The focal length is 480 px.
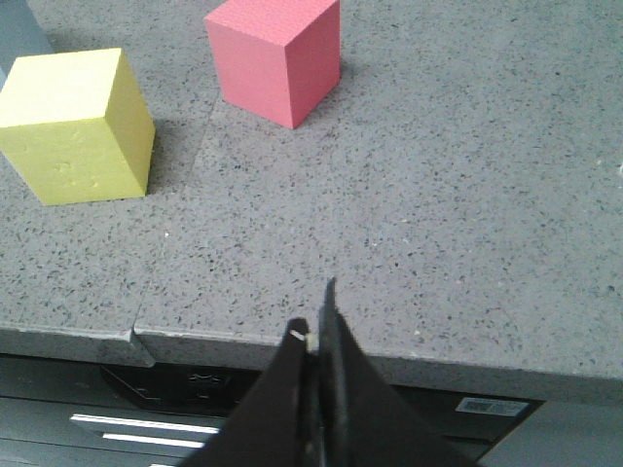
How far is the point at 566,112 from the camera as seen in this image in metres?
0.32

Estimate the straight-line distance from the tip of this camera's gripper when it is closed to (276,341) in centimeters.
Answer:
11.8

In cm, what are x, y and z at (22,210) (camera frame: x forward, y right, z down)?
(28.6, -16.9, -0.7)

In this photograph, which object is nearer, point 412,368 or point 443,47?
point 412,368

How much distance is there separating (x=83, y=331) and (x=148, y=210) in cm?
7.7

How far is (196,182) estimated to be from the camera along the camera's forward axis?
293 mm

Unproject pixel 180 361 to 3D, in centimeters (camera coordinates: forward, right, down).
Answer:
(26.0, -6.9, 7.5)

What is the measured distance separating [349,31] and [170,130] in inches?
6.55

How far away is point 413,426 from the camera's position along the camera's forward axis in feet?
0.23

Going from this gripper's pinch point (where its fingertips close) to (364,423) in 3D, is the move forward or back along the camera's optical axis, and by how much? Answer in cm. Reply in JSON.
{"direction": "back", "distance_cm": 4.6}

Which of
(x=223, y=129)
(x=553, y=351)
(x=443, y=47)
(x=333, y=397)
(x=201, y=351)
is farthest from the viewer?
(x=443, y=47)

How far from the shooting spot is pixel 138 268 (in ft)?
0.84

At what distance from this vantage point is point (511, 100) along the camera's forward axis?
0.33 m

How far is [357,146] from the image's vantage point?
306mm

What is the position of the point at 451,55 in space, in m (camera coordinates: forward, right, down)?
(0.358, 0.106, -0.123)

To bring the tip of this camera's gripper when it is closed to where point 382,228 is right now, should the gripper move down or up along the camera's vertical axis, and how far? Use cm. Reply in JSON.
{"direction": "up", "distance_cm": 2.9}

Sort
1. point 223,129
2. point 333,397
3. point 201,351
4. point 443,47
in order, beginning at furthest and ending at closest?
point 443,47, point 223,129, point 201,351, point 333,397

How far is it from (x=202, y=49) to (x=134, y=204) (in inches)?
6.19

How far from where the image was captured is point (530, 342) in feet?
0.73

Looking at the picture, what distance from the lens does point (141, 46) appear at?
38.4cm

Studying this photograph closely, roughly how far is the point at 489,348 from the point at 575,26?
0.937 ft

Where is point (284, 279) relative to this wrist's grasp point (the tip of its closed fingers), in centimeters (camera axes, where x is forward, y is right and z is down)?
(13.3, -1.5, -0.2)

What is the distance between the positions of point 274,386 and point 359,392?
0.57 inches

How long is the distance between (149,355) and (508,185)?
22.2cm

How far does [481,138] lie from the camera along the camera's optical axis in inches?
11.98

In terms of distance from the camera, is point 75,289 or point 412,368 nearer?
point 412,368

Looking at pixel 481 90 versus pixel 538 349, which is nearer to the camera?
pixel 538 349
